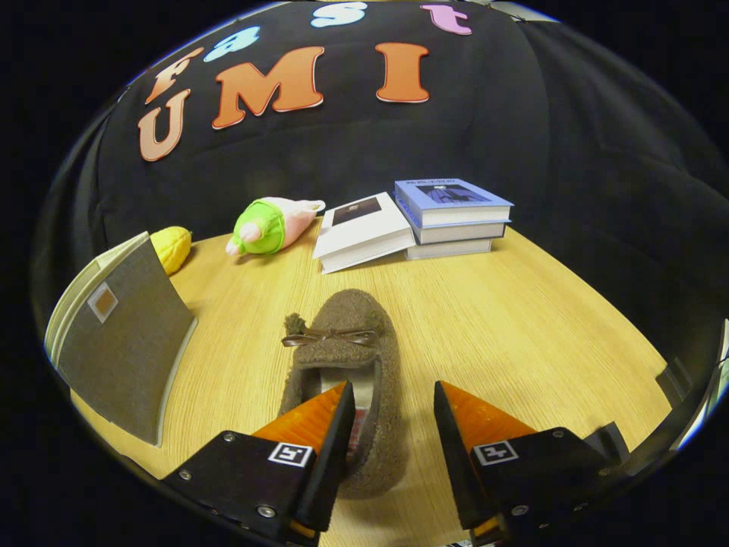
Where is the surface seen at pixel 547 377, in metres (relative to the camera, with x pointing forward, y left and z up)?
(0.178, -0.180, -0.120)

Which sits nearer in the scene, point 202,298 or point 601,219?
point 202,298

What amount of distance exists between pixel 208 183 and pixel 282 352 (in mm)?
711

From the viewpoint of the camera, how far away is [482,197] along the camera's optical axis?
38.8cm

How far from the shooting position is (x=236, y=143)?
1.902 feet

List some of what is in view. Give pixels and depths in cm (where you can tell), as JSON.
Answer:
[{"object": "brown fuzzy slipper", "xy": [350, 319], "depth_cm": 20.7}, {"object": "white book", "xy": [364, 232], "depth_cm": 40.6}, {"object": "grey fabric storage box", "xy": [118, 342]}, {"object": "wooden table", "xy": [509, 327], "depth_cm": 25.1}]

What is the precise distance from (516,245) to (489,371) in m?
0.347

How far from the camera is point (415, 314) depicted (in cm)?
29.5

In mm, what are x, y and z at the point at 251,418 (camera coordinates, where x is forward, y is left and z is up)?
(180, 114, -155)

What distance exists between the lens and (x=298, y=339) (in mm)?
172

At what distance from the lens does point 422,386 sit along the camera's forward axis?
203mm

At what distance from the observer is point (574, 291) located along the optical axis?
285 millimetres

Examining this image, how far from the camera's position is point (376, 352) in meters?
0.166

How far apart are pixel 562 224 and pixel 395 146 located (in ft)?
2.058

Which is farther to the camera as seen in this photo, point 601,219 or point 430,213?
point 601,219

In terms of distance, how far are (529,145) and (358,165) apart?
55.7 cm

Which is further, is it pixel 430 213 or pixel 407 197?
pixel 407 197

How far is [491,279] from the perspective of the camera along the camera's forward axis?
1.119 ft
